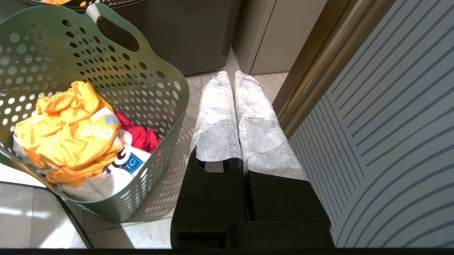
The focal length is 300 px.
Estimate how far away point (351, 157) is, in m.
0.325
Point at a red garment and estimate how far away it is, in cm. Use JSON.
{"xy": [144, 138], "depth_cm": 68.1}
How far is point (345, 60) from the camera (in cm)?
32.1
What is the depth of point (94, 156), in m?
0.625
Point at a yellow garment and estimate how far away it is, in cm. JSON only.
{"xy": [72, 146], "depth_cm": 62.0}
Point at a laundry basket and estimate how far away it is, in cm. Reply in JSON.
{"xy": [47, 49], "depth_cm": 64.6}
